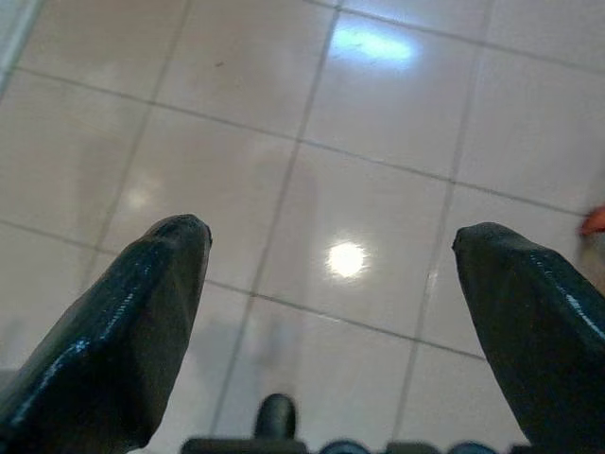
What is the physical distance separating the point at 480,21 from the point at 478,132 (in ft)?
0.81

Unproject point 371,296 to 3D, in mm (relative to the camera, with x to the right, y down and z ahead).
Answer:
(119, 134, 661)

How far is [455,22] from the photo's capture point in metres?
0.78

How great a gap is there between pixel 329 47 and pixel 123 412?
2.600 feet

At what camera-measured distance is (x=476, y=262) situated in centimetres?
9.1

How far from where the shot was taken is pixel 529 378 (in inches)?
2.82

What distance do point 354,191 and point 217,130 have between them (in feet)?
0.93

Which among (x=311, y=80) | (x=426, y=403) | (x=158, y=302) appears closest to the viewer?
(x=158, y=302)

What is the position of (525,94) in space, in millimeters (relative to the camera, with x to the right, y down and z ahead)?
(453, -252, 776)

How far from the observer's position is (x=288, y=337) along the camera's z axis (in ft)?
2.13

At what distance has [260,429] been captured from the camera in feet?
1.95

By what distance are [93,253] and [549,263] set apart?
0.73 metres

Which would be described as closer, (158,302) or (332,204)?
(158,302)

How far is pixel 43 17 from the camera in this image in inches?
31.52

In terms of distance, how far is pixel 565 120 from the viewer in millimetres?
782

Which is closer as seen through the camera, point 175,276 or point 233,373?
point 175,276

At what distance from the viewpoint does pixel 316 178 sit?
70.1 centimetres

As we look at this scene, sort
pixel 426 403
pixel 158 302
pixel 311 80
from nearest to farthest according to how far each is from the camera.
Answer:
pixel 158 302 → pixel 426 403 → pixel 311 80

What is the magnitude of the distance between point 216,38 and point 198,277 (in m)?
0.80

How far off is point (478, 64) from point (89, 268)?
2.747ft

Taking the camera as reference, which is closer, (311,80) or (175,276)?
(175,276)

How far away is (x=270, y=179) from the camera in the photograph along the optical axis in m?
0.70

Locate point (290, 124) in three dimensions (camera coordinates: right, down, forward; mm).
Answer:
(-21, -178, 726)
